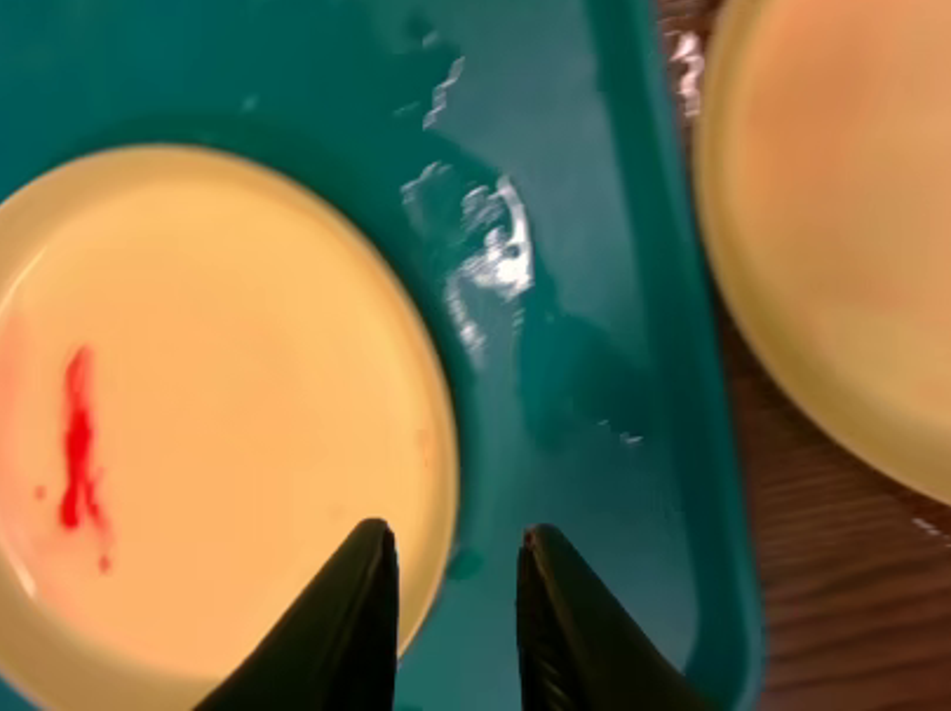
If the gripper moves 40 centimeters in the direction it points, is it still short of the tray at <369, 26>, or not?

No

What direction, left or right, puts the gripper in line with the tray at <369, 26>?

Left

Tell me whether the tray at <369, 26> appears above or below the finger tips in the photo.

Above

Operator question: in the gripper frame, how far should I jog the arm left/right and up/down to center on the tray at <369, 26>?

Left 2.6 centimeters, up 4.7 centimeters

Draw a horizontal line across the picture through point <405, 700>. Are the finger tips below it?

No

